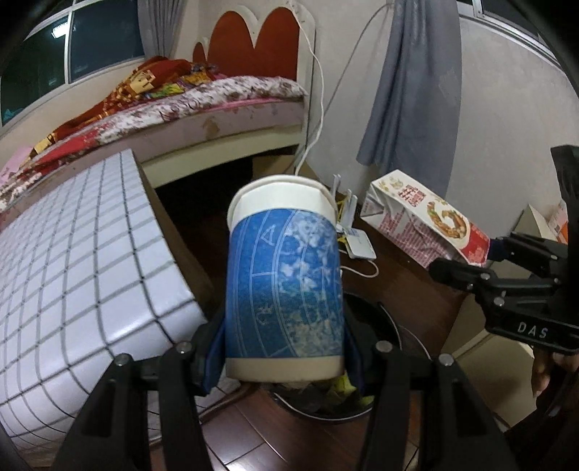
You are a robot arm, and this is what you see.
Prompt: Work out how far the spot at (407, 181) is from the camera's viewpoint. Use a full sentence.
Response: The camera is separated from the spot at (407, 181) by 16.1 cm.

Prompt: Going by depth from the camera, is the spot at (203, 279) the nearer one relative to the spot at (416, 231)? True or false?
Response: false

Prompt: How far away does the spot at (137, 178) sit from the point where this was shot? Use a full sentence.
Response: Seen from the camera, the spot at (137, 178) lies at a depth of 27.9 cm.

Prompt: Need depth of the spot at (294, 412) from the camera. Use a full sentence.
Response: The estimated depth of the spot at (294, 412) from the camera is 23.4 cm.

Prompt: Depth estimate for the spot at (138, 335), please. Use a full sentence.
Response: The spot at (138, 335) appears at a camera distance of 11.8 cm.

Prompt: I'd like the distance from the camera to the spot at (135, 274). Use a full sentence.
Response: The spot at (135, 274) has a depth from the camera of 14.9 cm.

